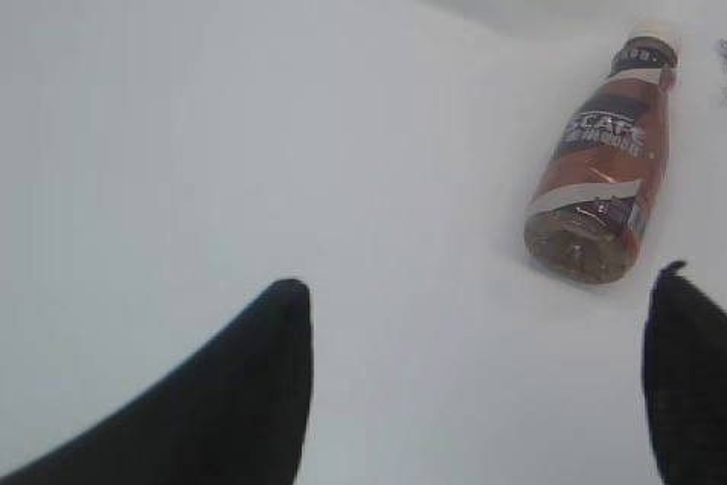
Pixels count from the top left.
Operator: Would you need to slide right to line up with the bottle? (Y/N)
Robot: Y
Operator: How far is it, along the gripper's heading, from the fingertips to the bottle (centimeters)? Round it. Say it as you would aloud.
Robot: Twenty-one centimetres
